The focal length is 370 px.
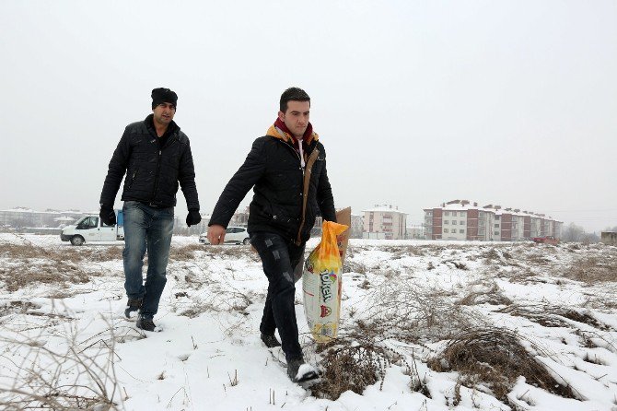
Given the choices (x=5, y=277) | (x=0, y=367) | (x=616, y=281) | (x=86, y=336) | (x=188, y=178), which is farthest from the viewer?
(x=616, y=281)

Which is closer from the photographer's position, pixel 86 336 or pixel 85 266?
pixel 86 336

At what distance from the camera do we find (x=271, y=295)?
265 cm

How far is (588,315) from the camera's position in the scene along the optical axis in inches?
127

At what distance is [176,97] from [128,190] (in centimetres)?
90

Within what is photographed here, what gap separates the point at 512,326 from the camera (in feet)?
10.1

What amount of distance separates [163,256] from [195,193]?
2.14 ft

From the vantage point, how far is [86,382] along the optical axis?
6.31 ft

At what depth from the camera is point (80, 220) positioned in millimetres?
19953

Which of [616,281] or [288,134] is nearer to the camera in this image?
[288,134]

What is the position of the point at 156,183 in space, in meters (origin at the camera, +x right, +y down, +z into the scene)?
(-1.29, -0.18, 3.12)

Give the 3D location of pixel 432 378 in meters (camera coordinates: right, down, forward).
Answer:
(0.72, 1.00, 2.13)

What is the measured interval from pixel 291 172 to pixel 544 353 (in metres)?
2.02

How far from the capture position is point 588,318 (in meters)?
3.23

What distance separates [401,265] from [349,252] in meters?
3.04

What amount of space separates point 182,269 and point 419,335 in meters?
4.73

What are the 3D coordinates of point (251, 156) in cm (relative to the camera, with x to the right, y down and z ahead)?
(-39, -34, 256)

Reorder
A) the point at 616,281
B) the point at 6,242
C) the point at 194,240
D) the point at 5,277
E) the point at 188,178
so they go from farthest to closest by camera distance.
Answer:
1. the point at 194,240
2. the point at 6,242
3. the point at 616,281
4. the point at 5,277
5. the point at 188,178

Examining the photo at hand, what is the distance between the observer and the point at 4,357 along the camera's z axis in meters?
2.14

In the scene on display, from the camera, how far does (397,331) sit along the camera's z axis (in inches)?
122

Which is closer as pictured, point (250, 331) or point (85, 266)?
point (250, 331)

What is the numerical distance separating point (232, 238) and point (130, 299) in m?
22.1

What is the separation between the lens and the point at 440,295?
14.9 ft
